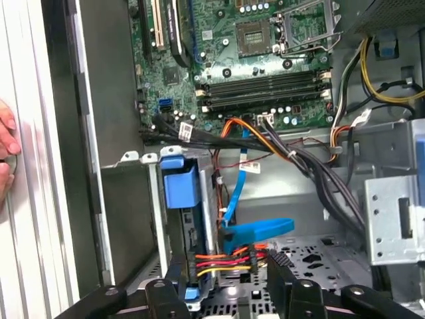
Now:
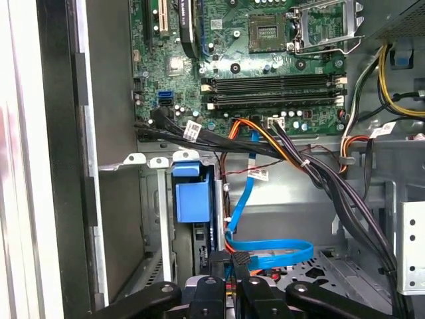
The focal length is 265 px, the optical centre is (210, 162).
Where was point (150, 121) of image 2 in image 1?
[153, 126]
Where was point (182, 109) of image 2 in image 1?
[180, 114]
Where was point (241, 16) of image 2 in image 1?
[229, 25]
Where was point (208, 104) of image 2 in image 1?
[203, 107]
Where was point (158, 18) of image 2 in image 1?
[154, 35]
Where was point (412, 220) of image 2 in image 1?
[375, 196]
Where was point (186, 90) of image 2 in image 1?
[184, 96]
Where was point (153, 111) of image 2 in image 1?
[154, 117]
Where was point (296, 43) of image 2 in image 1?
[281, 45]
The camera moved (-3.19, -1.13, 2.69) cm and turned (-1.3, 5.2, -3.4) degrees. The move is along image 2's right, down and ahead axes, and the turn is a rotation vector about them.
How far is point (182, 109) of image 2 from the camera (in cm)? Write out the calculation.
In image 1: (180, 114)
Lens distortion: small
Without the rotation = (180, 114) rotated by (1.3, -5.2, 3.4) degrees = (158, 105)
Disparity in x = 158 − 182 = -24 px
Pixels from centre = 158 − 210 = -52 px
Depth = (focal length × move right − pixels from centre × move ahead) / disparity = (265 × (-3.19) − (-52) × 2.69) / (-24) = (-845.35 − (-139.88)) / (-24) = -705.47 / (-24) = 29.4 cm
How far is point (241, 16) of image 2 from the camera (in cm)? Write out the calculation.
In image 1: (229, 25)
Lens distortion: small
Without the rotation = (229, 25) rotated by (1.3, -5.2, 3.4) degrees = (213, 18)
Disparity in x = 213 − 241 = -28 px
Pixels from centre = 213 − 210 = 3 px
Depth = (focal length × move right − pixels from centre × move ahead) / disparity = (265 × (-3.19) − 3 × 2.69) / (-28) = (-845.35 − 8.07) / (-28) = -853.42 / (-28) = 30.5 cm
